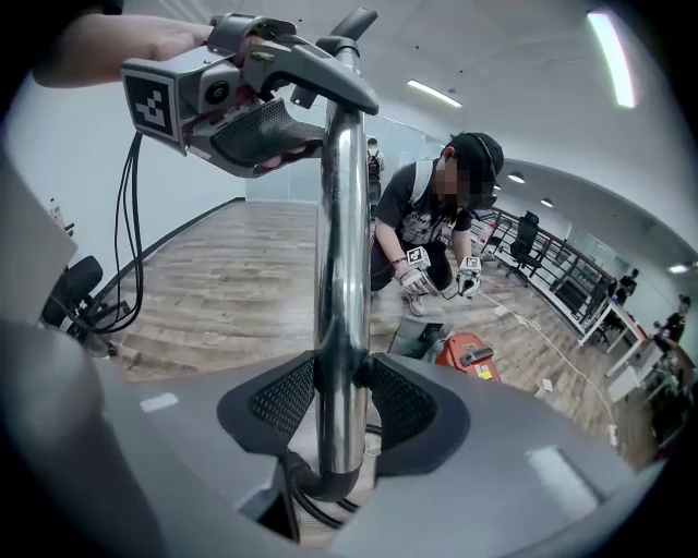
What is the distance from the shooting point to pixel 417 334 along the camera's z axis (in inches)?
23.49

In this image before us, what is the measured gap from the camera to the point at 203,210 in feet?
7.618

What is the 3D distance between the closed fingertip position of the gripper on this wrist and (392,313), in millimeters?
1161

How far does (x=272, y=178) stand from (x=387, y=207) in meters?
3.884

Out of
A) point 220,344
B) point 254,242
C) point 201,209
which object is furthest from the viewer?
point 201,209

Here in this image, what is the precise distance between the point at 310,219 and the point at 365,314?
2.918 m

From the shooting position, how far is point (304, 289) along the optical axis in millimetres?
1272

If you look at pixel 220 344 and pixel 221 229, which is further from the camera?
pixel 221 229

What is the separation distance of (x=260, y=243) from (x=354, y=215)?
198.7 centimetres

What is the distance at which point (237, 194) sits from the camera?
3.355m

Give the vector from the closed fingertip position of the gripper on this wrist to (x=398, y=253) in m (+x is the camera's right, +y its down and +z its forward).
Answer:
(0.248, -0.145, 0.602)

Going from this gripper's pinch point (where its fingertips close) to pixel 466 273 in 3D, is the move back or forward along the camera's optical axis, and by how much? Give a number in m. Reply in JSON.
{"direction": "forward", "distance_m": 0.520}

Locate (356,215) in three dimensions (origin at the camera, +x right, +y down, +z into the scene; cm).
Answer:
(0.8, -3.8, 10.4)

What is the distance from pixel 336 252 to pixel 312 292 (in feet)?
3.915

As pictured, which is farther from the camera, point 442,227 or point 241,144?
point 442,227

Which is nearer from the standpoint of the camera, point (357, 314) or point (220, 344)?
point (357, 314)

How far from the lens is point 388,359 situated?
0.300 feet

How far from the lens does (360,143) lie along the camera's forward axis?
0.353 feet

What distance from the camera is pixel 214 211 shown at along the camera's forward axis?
2690 millimetres

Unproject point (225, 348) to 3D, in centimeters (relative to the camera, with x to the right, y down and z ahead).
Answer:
(-66.2, 41.3, 75.2)

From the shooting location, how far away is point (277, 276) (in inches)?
53.23

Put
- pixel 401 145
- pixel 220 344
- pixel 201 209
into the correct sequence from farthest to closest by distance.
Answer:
pixel 401 145 > pixel 201 209 > pixel 220 344

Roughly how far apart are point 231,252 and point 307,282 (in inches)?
38.34

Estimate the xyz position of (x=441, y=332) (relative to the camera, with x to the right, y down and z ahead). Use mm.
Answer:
(372, 227, 560)

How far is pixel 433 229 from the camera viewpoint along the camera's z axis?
78.0 cm

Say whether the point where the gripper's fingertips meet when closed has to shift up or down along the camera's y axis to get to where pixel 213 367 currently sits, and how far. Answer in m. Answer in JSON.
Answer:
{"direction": "down", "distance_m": 0.431}

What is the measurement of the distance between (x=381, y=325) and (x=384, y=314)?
0.113 meters
